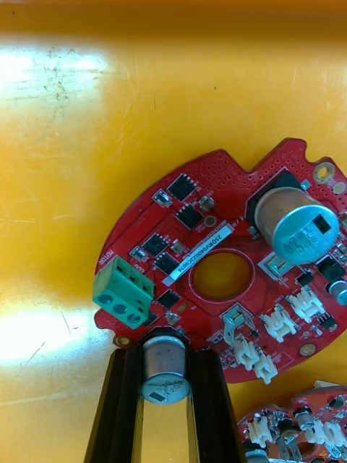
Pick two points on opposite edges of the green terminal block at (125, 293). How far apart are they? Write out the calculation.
Real size ≈ 2.0 cm
Edge pixels: (98, 272), (148, 311)
Apparent size = sqrt((148 - 98)^2 + (311 - 272)^2) = 63 px
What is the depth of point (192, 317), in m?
0.100
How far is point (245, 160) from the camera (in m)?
0.092
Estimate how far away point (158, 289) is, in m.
0.094
